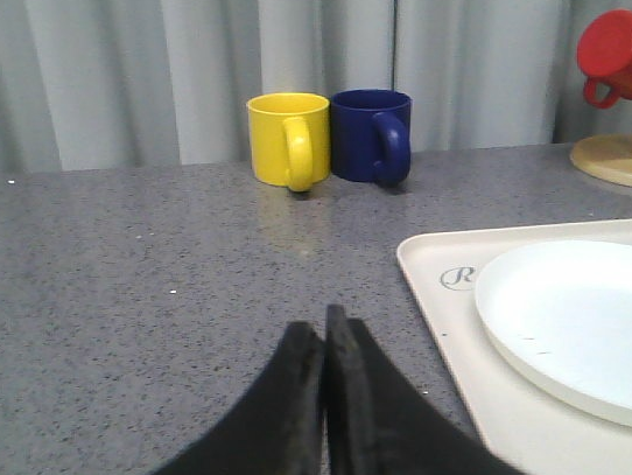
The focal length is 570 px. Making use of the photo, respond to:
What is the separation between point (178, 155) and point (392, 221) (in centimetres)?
30.3

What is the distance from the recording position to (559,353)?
0.359 meters

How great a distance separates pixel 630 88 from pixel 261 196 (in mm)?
377

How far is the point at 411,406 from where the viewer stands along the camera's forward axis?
8.3cm

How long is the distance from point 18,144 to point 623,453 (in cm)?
69.5

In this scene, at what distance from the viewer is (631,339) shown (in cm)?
36.9

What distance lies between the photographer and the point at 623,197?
573mm

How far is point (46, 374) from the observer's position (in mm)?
360

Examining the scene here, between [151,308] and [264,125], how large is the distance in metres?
0.254

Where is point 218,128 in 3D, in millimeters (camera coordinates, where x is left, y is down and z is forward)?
(116, -129, 680)

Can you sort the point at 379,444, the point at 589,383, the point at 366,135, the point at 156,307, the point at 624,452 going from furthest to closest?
the point at 366,135 → the point at 156,307 → the point at 589,383 → the point at 624,452 → the point at 379,444

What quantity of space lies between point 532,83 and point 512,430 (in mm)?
493

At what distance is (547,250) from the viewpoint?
445 millimetres

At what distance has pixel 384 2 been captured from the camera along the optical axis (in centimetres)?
62.5

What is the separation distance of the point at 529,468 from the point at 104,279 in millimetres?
333

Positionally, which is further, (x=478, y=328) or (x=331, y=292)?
(x=331, y=292)

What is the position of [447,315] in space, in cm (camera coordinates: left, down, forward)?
(-9.2, 5.5, 40.0)

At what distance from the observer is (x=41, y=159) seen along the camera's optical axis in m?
0.706

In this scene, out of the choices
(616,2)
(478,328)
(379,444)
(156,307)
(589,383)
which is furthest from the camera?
(616,2)

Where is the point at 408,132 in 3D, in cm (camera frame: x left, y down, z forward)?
(-9.5, -10.7, 58.0)

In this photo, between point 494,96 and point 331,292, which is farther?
point 494,96

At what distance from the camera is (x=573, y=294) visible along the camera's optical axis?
416 millimetres

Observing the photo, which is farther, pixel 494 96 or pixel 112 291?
pixel 494 96
